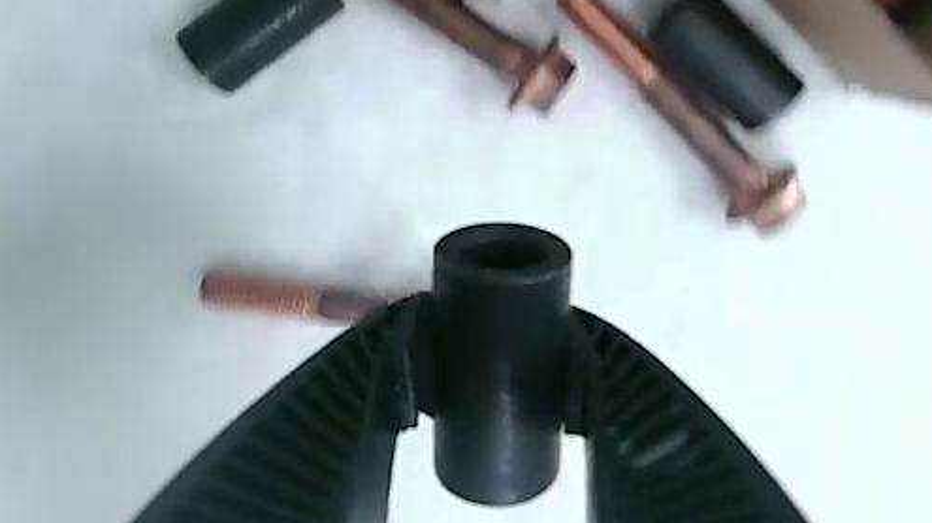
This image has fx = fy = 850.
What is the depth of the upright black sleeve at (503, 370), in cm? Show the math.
Real size ≈ 4.4 cm
Endpoints: (503, 224), (503, 505)
Size in pixels = 505 − 224 = 281 px
Distance = focal length × real size / size in pixels = 850 × 4.4 / 281 = 13.3 cm
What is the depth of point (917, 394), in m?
0.219
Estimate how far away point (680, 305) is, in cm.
21.3
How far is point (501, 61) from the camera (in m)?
0.187
